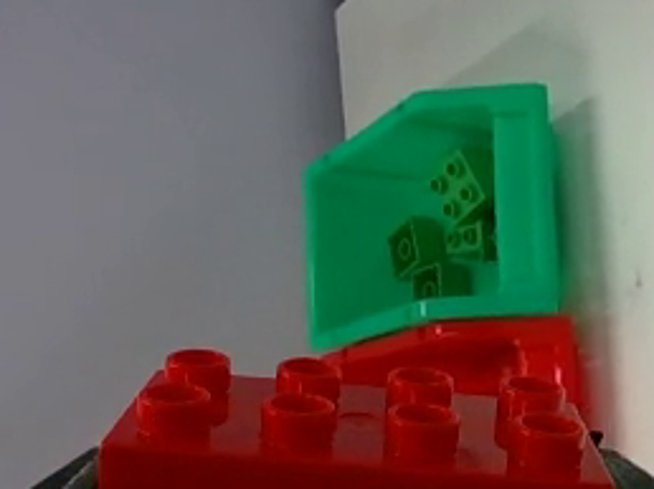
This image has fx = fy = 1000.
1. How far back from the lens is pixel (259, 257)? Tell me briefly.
Estimated at 777 mm.
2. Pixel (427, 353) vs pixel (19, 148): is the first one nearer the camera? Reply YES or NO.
YES.
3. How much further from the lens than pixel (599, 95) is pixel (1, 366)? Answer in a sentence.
The gap is 150 mm.
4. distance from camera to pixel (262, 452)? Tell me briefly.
Estimated at 121 mm.
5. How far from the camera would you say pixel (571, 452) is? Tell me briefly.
123 mm, roughly.
